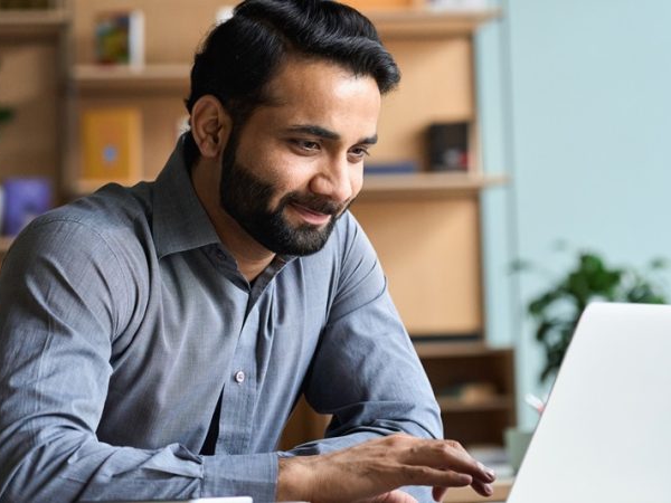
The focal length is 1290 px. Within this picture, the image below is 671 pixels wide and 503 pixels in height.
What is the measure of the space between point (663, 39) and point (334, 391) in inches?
133

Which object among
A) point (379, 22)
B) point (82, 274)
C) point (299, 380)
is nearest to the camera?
point (82, 274)

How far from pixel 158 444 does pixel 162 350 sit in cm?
13

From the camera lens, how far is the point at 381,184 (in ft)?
14.5

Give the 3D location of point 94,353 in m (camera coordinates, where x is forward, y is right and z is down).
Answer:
(1.42, -0.27, 0.11)

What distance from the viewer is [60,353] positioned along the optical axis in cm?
138

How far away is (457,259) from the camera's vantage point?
15.4 ft

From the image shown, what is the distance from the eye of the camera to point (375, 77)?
1634mm

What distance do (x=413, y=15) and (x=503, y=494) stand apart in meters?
2.93

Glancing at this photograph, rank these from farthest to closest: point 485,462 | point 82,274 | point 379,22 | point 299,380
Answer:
point 379,22, point 485,462, point 299,380, point 82,274

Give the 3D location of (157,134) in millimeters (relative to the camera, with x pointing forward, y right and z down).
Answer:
(4592, -637, -417)

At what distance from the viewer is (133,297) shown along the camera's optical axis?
1.53 metres

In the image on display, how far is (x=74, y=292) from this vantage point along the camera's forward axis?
143 centimetres

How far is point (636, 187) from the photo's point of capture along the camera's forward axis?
479 cm

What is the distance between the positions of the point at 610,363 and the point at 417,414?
51cm

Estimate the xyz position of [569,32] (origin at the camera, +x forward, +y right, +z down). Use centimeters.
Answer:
(481, 87, -81)

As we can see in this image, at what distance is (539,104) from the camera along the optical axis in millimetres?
4796

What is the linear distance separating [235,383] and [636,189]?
11.1 feet

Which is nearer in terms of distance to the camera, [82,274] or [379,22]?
[82,274]

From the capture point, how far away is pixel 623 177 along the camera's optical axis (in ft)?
15.7

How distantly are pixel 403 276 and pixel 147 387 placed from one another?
3.13 meters

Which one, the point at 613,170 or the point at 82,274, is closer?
the point at 82,274
